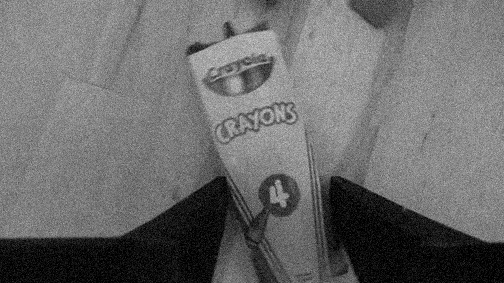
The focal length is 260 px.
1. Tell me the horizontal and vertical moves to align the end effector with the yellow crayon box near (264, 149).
left 0.7 cm and up 2.2 cm
